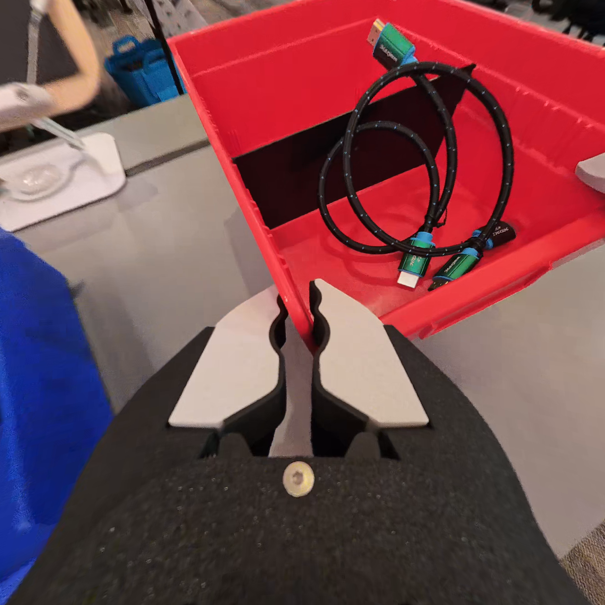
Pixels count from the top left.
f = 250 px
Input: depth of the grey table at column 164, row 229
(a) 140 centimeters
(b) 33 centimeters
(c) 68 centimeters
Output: b
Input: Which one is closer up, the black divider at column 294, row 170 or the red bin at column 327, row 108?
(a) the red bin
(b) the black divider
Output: b
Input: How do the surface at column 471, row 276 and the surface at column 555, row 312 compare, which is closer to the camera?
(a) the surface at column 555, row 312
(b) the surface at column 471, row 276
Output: b
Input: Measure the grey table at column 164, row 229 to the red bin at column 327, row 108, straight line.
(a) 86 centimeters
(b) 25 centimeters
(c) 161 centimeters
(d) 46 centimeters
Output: b
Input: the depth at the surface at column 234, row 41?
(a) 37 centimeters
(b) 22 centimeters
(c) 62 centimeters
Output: b
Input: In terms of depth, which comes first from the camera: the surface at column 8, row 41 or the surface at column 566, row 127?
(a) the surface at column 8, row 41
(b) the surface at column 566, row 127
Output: b
